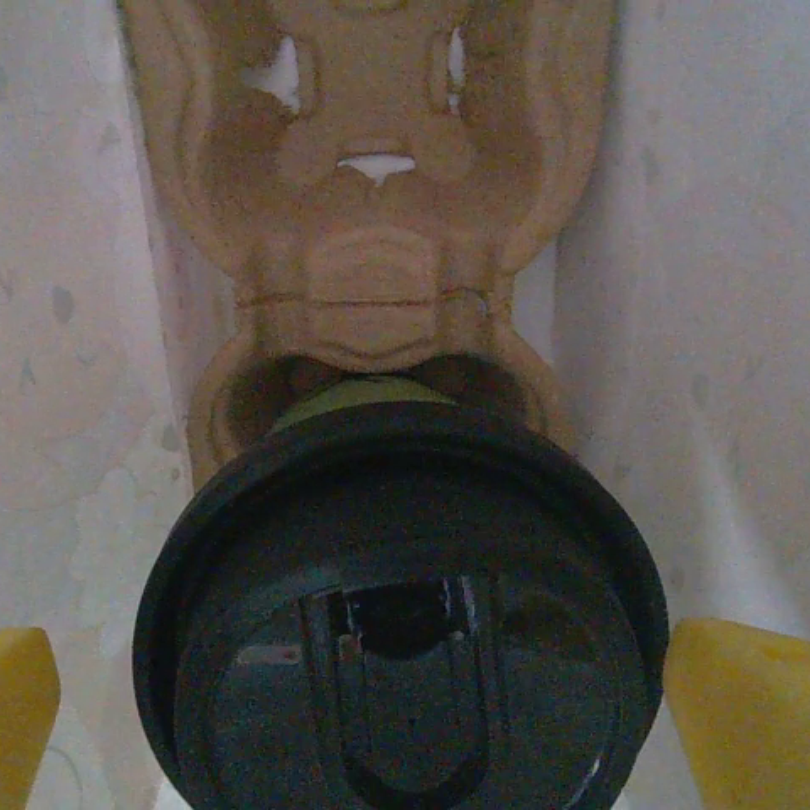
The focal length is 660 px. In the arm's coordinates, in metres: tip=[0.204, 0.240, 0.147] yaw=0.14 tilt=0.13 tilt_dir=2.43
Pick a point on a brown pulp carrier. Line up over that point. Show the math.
Brown pulp carrier: pixel (378, 252)
Where the gripper would land: (362, 655)
Gap right in the image ≈ -0.002 m
Gap up in the image ≈ 0.046 m
Image right, in the arm's axes = (cos(yaw), sin(yaw)) = (cos(0.14), sin(0.14)) = (0.990, 0.140)
Image up, in the arm's axes = (-sin(yaw), cos(yaw)) = (-0.140, 0.990)
Move = gap right × image right + gap up × image up = -0.002 × (0.990, 0.140) + 0.046 × (-0.140, 0.990) = (-0.008, 0.045) m
Target = tip + move = (0.204, 0.240) + (-0.008, 0.045) = (0.196, 0.285) m
Distance to move = √((-0.008)² + 0.045²) = 0.046 m
Lined up already (within 0.02 m)? 0.046 ≥ 0.02, so no
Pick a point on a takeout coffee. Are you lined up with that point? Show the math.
Takeout coffee: pixel (400, 616)
Where the gripper would land: (362, 655)
Gap right in the image ≈ 0.005 m
Gap up in the image ≈ 0.009 m
Image right, in the arm's axes = (cos(yaw), sin(yaw)) = (cos(0.14), sin(0.14)) = (0.990, 0.140)
Image up, in the arm's axes = (-sin(yaw), cos(yaw)) = (-0.140, 0.990)
Move = gap right × image right + gap up × image up = 0.005 × (0.990, 0.140) + 0.009 × (-0.140, 0.990) = (0.004, 0.010) m
Target = tip + move = (0.204, 0.240) + (0.004, 0.010) = (0.208, 0.250) m
Distance to move = √(0.004² + 0.010²) = 0.011 m
Lined up (within 0.02 m)? 0.011 < 0.02, so yes
